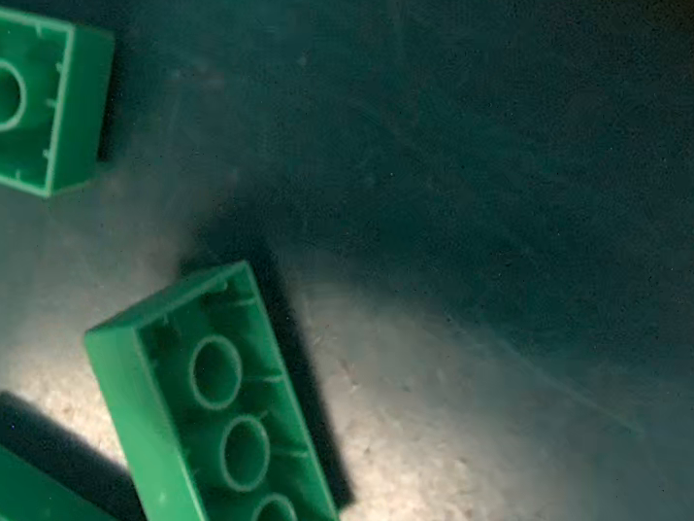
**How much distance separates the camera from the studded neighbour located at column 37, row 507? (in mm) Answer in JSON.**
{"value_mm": 149}

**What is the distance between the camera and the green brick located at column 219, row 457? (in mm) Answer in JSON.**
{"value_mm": 125}

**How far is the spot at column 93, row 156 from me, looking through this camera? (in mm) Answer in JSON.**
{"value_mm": 137}

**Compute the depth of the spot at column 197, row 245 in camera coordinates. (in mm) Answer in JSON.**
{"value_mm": 145}

